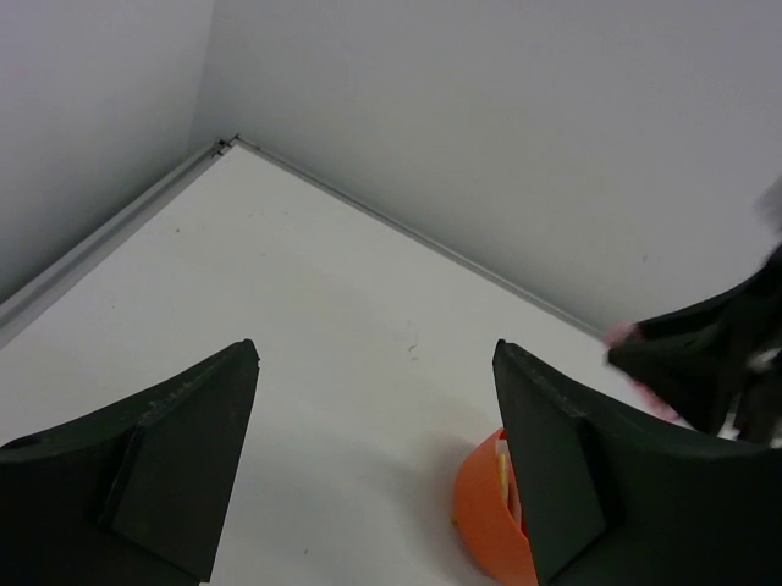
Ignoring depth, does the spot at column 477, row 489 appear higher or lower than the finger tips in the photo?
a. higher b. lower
b

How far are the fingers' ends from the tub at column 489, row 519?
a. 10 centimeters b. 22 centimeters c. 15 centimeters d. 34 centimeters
d

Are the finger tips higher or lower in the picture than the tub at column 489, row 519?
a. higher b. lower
a

